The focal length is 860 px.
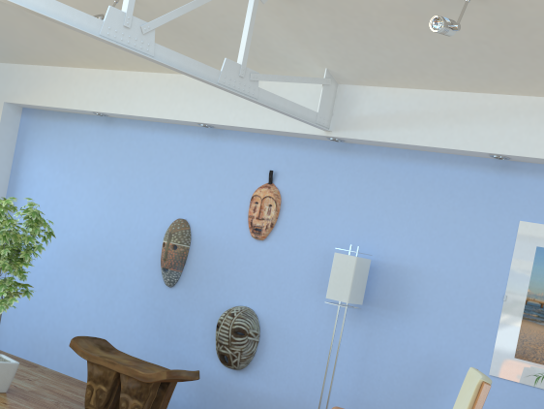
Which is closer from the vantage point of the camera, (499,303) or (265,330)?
(499,303)

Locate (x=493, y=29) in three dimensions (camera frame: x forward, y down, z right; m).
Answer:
(4.53, -0.92, 1.17)

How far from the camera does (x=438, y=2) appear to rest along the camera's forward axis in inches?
178

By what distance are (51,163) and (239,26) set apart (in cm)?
286

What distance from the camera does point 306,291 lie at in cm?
591

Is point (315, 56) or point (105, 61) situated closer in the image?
point (315, 56)

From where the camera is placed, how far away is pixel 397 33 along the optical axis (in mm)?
4944

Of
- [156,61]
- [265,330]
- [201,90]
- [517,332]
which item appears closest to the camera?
[156,61]

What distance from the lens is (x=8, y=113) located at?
804 cm

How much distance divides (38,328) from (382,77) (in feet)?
13.0

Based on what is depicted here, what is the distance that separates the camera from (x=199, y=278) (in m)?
6.52

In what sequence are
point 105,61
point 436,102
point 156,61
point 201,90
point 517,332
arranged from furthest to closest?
point 105,61, point 201,90, point 436,102, point 517,332, point 156,61

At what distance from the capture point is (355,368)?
557 cm

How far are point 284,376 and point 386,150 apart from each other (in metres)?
1.71

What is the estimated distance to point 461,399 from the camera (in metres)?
4.45

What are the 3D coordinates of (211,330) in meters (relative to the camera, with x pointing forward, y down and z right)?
(6.38, 0.94, -0.45)

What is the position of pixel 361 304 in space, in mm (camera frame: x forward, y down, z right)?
(5621, 662, 591)

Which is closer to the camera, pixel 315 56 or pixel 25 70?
pixel 315 56

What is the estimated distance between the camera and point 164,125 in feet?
22.9

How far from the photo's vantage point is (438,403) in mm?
5177

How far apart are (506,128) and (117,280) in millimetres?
3517

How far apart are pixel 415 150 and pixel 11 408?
320cm

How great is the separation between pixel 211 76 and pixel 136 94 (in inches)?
88.6
